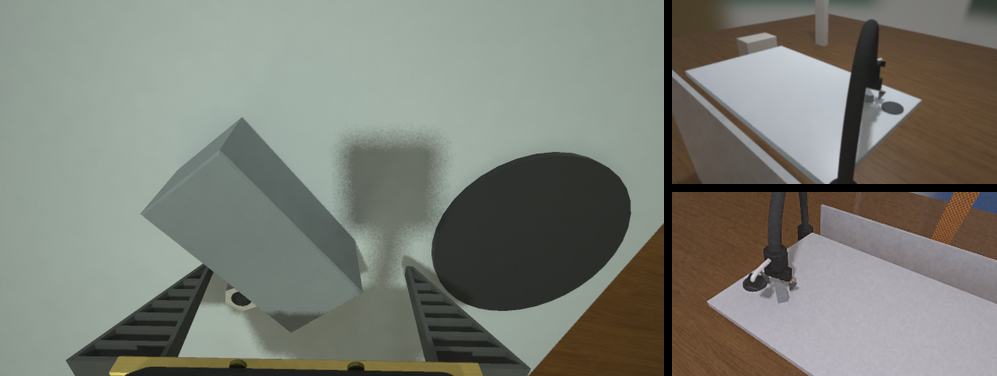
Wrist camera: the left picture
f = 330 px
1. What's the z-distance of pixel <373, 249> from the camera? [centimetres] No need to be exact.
Approximately 17 cm
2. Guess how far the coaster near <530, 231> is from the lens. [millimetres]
Approximately 160 mm
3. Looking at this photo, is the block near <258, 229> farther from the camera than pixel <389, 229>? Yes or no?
No
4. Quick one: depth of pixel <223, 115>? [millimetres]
Approximately 131 mm
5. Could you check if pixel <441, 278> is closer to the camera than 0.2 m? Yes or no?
Yes
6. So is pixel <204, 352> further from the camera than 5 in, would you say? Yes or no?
Yes
